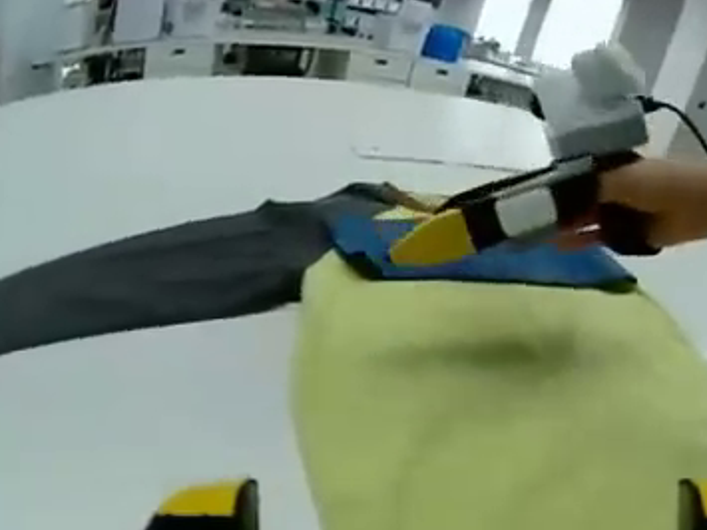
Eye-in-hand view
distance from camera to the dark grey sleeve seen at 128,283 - 28.5cm
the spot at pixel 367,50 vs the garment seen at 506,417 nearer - The garment seen at 506,417
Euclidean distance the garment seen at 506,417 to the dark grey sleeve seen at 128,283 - 28.0cm
